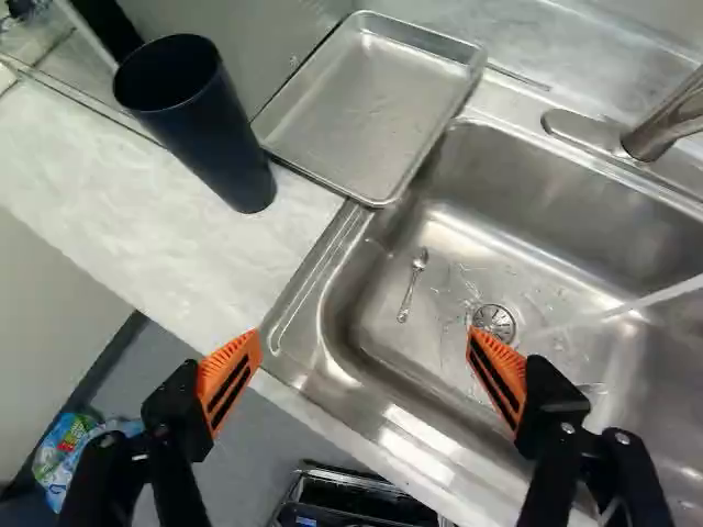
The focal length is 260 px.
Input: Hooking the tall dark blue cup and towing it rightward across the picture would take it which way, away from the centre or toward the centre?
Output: toward the centre
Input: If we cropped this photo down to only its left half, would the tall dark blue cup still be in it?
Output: yes
